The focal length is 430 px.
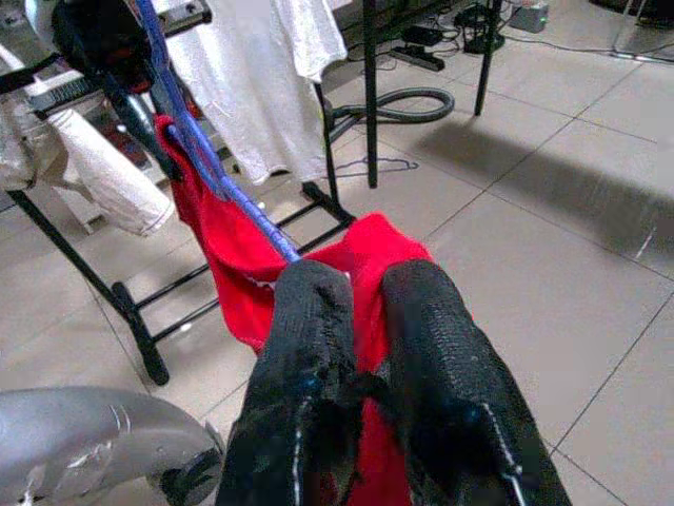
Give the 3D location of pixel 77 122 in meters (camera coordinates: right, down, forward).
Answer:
(-0.406, -0.197, 0.661)

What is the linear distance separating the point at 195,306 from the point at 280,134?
51.5cm

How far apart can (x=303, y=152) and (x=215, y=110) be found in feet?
0.74

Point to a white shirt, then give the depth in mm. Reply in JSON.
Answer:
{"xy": [269, 73], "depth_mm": 916}

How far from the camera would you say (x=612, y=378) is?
0.88 m

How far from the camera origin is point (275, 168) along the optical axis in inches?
43.10

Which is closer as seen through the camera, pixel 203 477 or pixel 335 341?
pixel 335 341

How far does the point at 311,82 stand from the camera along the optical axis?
89.1 cm

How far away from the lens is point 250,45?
88.6 centimetres

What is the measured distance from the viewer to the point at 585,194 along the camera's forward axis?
1228 mm

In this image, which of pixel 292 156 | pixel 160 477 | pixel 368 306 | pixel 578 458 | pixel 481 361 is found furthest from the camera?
pixel 292 156

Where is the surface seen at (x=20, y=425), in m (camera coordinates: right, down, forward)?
(-0.261, 0.145, 0.350)

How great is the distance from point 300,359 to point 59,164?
874mm

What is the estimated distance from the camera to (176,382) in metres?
1.00

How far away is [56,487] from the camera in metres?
0.37

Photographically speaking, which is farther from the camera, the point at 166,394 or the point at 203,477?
the point at 166,394

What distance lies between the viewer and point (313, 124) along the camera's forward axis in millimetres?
988

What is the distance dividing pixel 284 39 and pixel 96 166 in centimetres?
43.7
